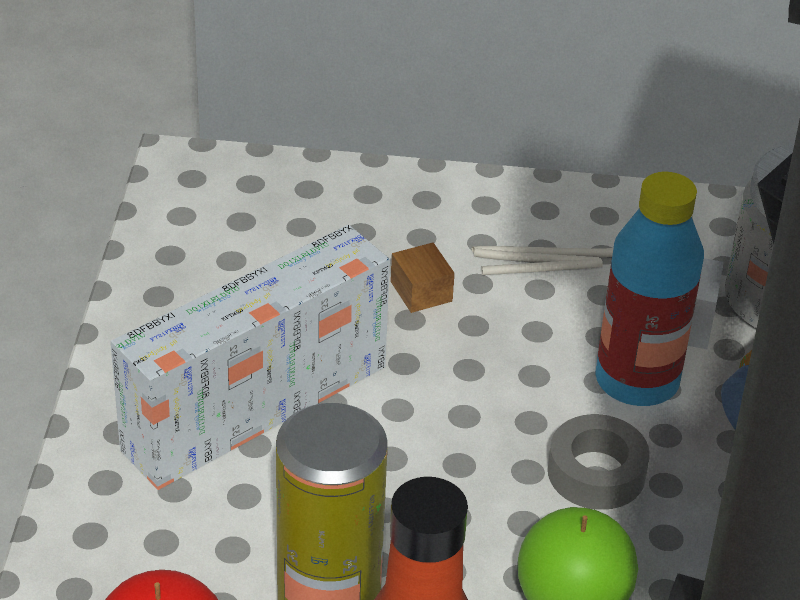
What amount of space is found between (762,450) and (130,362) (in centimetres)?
45.6

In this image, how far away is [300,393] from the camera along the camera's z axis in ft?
3.601

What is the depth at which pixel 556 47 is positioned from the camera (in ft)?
4.963

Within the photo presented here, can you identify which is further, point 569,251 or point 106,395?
point 569,251

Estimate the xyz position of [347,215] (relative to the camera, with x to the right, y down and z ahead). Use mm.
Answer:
(-34, -55, 1242)

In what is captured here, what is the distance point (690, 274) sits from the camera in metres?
1.062

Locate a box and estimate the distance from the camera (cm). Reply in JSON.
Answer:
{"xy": [250, 355], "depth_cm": 104.7}

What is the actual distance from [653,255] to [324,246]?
0.605ft

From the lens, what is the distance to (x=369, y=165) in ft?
4.205

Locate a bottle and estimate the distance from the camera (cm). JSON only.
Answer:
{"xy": [651, 294], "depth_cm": 106.5}

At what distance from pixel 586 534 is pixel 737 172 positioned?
66.9 cm

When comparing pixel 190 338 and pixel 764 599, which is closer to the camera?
pixel 764 599

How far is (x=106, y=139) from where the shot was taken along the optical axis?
2.328 meters

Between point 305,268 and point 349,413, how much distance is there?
0.168 m

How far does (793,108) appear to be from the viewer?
1.530 metres

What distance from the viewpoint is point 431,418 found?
1110 millimetres

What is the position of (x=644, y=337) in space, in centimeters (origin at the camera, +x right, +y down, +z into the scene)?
(13.8, 2.1, 108.7)

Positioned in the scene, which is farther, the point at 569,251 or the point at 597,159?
the point at 597,159

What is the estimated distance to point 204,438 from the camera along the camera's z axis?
3.484 feet
